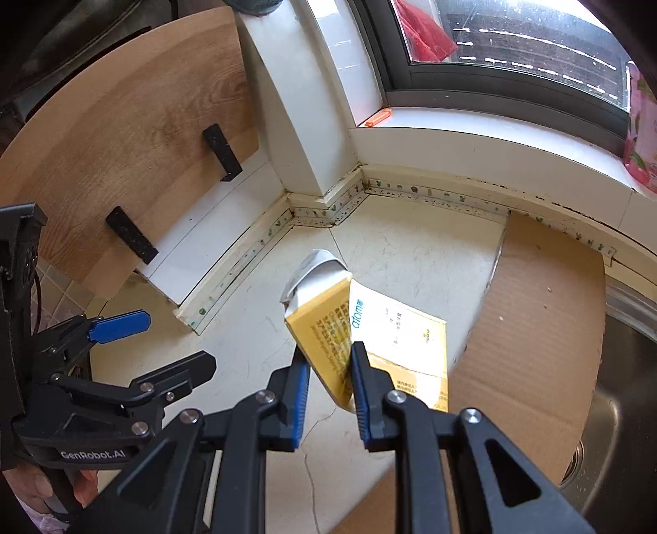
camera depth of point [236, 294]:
14.2 inches
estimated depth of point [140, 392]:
3.1 inches
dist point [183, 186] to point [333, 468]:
13.4 inches
